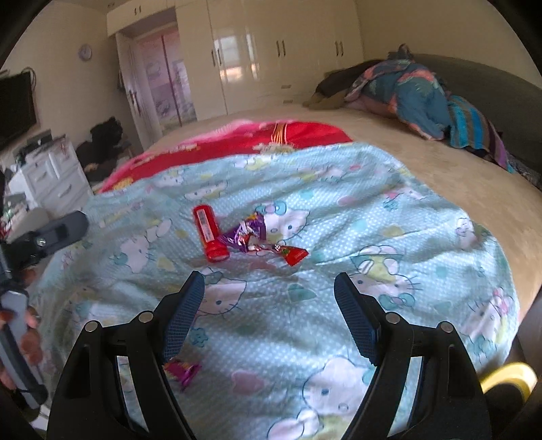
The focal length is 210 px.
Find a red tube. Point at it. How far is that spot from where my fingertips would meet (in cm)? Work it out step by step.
Where the fingertips would meet: at (271, 279), depth: about 12.9 cm
Red tube: at (215, 251), depth: about 27.9 cm
Forward = object depth - fingertip depth = 27.9 - 12.9 = 15.0 cm
Right of the fingertips: about -7.6 cm
Down from the fingertips: about 0.4 cm
Total distance = sqrt(forward^2 + right^2 + down^2) = sqrt(15.0^2 + (-7.6)^2 + 0.4^2) = 16.8 cm
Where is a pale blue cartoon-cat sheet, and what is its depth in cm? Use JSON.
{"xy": [285, 372], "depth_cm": 15.9}
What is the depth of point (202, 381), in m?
0.145
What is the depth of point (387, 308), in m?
0.183
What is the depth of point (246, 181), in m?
0.432
